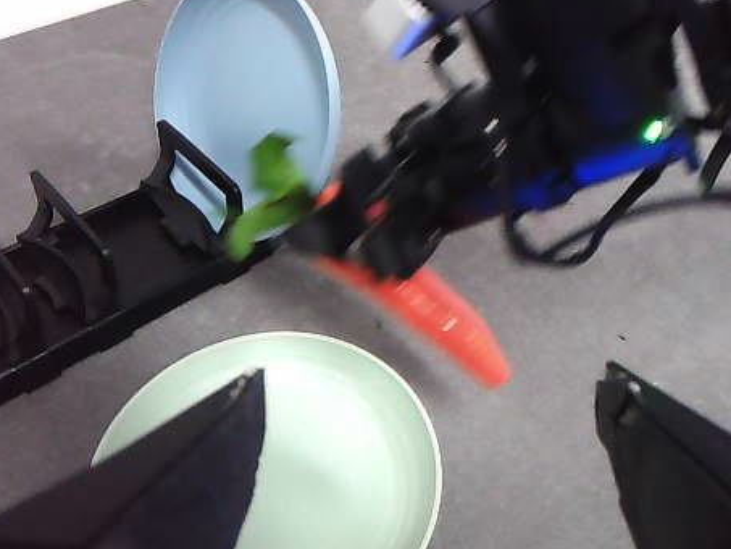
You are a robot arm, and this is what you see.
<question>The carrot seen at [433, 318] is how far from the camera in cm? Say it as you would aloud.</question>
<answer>forty-seven centimetres</answer>
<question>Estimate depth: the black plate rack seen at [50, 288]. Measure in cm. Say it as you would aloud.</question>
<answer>fifty-four centimetres</answer>
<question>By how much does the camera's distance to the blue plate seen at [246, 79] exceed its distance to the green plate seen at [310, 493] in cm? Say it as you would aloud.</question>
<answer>eleven centimetres</answer>
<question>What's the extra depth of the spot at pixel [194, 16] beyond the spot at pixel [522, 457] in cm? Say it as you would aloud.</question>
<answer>ten centimetres</answer>
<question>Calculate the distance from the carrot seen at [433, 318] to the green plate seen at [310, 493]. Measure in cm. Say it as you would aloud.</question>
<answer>thirteen centimetres</answer>
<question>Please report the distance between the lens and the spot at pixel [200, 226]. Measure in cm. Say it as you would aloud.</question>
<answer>fifty-nine centimetres</answer>
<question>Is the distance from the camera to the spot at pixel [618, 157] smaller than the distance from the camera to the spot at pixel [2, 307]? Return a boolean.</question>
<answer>true</answer>
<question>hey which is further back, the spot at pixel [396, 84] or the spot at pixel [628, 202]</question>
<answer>the spot at pixel [396, 84]</answer>
